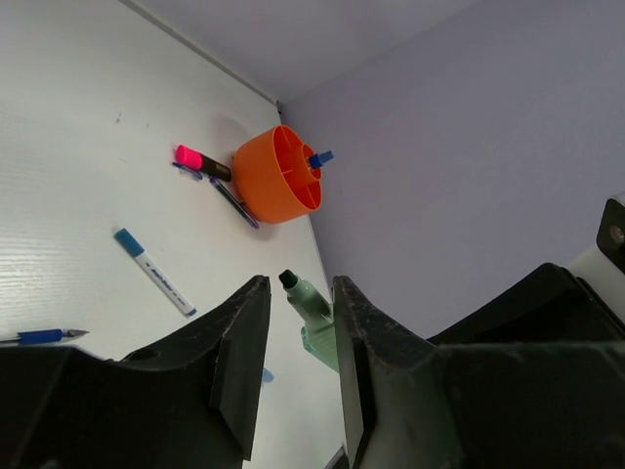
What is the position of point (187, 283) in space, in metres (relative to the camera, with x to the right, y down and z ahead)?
(-0.151, 0.052, 0.451)

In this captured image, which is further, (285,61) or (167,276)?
(285,61)

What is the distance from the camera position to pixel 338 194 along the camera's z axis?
2.887ft

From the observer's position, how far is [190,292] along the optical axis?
451 mm

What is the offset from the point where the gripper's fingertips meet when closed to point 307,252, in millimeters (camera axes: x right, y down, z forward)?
(-11, 9, 625)

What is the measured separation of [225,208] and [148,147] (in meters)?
0.14

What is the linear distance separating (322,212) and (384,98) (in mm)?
288

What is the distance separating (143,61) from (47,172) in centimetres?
24.5

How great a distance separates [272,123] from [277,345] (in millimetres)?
482

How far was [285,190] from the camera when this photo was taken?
0.56 metres

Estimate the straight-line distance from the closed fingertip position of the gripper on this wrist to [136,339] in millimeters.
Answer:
285

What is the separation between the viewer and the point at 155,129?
48.6 centimetres

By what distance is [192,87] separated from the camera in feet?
1.95

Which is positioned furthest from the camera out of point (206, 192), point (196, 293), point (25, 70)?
point (206, 192)

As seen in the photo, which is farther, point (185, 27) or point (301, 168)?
point (185, 27)

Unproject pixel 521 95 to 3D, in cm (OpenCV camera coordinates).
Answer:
(39.6, -27.7, 72.5)

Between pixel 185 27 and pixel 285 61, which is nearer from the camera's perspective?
pixel 185 27

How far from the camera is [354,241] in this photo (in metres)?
0.86

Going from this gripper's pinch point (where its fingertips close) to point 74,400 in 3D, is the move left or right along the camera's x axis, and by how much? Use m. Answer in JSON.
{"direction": "left", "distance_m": 0.017}

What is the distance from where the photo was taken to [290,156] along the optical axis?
600 millimetres

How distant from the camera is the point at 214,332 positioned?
0.288 feet

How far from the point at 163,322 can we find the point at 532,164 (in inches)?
27.11

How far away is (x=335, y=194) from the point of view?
0.88 m

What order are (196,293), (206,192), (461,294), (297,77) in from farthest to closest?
(297,77)
(461,294)
(206,192)
(196,293)

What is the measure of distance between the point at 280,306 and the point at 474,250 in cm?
40.2

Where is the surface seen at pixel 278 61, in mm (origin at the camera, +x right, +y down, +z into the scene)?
(-75, -369, 784)

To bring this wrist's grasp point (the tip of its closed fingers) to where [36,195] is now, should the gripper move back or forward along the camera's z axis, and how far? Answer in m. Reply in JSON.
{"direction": "forward", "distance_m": 0.176}
